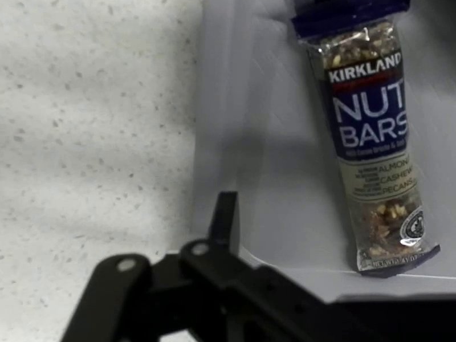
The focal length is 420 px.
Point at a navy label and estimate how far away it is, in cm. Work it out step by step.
Location: (366, 93)
Endpoints: (326, 112), (404, 103)
Span in pixels = √((404 - 326)² + (112 - 103)²) = 79 px
True span ≈ 3.3 cm
Depth = focal length × true span / span in pixels = 420 × 3.3 / 79 = 17.5 cm
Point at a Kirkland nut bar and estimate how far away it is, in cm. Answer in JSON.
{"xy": [343, 23], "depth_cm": 16.2}
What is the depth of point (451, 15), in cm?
17.8
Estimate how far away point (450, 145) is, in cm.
20.8
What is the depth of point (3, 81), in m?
0.18
